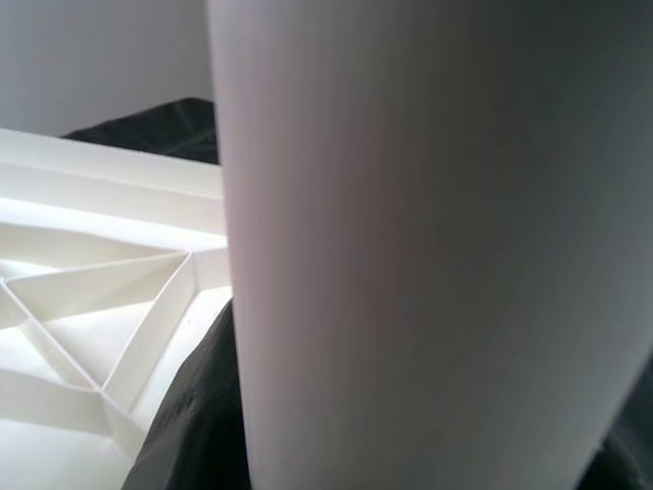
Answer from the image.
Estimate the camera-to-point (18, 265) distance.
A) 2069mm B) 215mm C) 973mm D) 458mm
B
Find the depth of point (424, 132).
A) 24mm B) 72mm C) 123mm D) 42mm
D
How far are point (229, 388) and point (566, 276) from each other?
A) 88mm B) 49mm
B
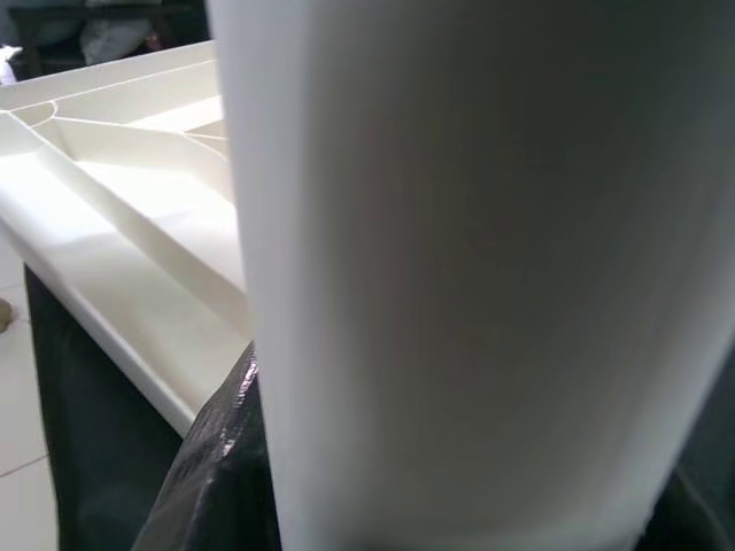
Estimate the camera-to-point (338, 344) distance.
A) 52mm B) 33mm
A
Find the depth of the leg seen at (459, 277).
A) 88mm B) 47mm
B
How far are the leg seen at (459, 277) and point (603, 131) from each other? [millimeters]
18mm
